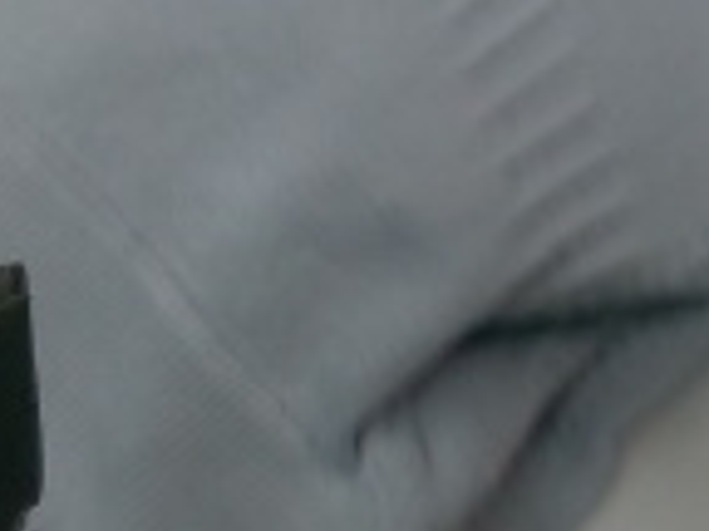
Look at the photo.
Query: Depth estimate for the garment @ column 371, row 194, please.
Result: 5.5 inches
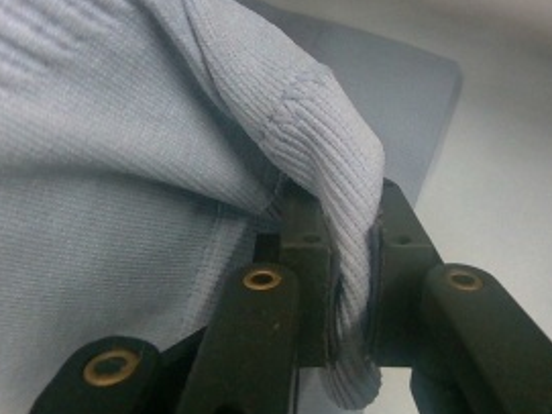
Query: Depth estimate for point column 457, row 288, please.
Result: 2.7 inches
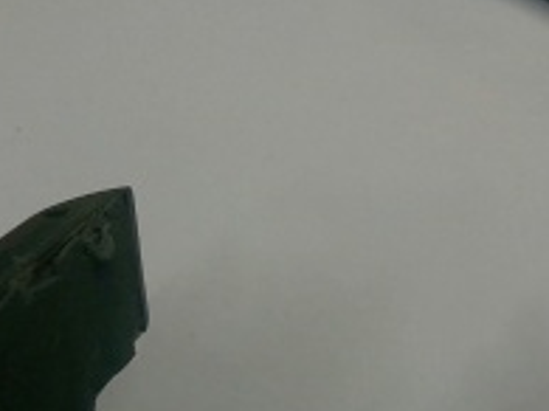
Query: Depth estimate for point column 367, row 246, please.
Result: 7.1 inches
